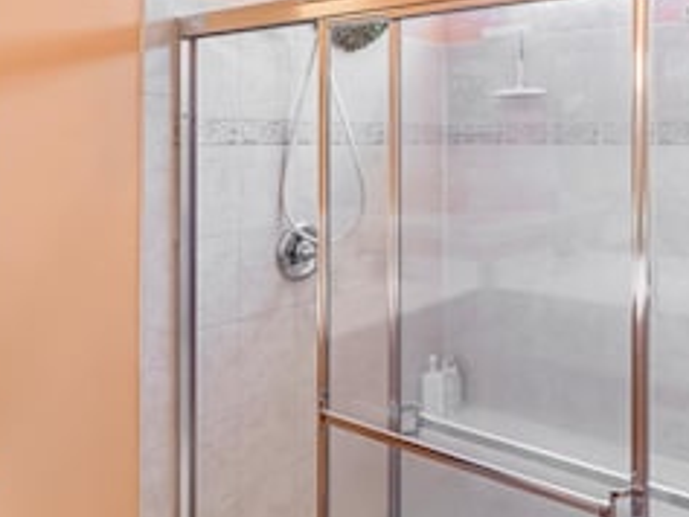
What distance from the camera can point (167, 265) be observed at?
1.93 m

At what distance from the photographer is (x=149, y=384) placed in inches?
76.6

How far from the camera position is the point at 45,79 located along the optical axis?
65.6 inches

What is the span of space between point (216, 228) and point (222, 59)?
0.46m

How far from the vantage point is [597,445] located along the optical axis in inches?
68.7

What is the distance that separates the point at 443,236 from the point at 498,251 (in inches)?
6.8

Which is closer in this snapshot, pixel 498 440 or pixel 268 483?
pixel 498 440

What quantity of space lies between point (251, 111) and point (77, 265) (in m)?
0.57

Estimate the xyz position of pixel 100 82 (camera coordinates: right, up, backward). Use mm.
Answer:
(-549, 443, -1745)

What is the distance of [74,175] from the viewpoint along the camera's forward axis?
175cm

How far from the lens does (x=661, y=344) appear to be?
5.22ft

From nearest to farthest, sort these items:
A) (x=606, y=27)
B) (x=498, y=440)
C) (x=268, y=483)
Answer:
1. (x=606, y=27)
2. (x=498, y=440)
3. (x=268, y=483)

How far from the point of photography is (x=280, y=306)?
2121 millimetres

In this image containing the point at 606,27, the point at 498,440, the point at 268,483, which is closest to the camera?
the point at 606,27

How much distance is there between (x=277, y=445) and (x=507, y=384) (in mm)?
674

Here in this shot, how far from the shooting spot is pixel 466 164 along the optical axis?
199 centimetres

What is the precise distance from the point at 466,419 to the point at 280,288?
2.19ft

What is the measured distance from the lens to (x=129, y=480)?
1.96 m

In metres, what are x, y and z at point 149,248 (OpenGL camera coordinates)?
(-0.45, 0.05, -1.88)

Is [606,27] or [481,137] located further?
[481,137]

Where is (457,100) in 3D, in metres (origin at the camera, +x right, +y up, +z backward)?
(0.36, 0.49, -1.97)

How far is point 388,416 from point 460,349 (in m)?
0.30
